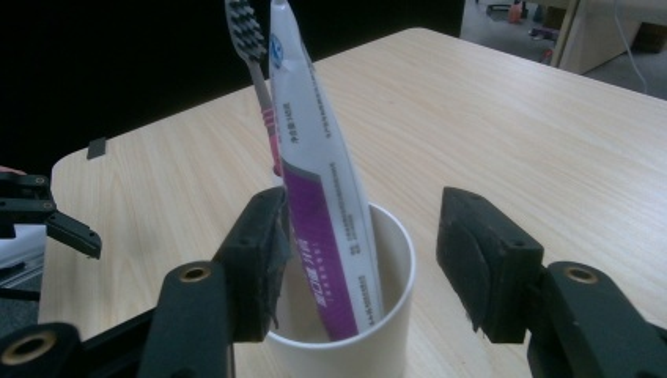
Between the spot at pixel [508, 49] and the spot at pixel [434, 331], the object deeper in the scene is the spot at pixel [508, 49].
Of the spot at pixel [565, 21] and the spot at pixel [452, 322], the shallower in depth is the spot at pixel [452, 322].
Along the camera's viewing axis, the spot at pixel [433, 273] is 241 millimetres out.
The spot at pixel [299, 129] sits 137 millimetres from the camera.
